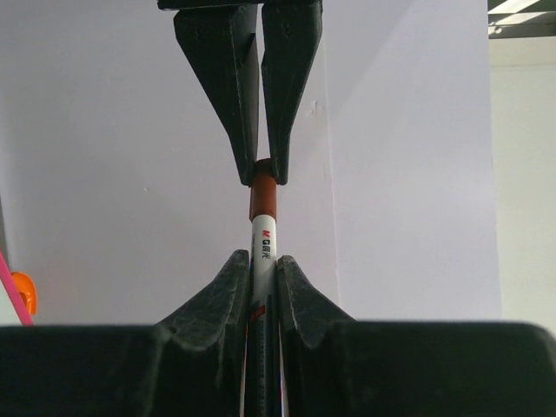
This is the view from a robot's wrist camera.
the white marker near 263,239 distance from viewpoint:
5.7 in.
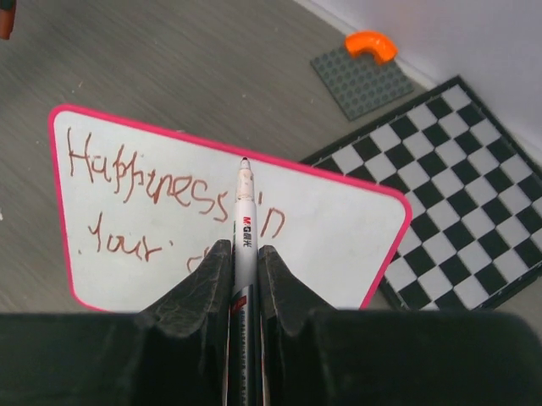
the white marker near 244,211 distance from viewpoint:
5.9 in.
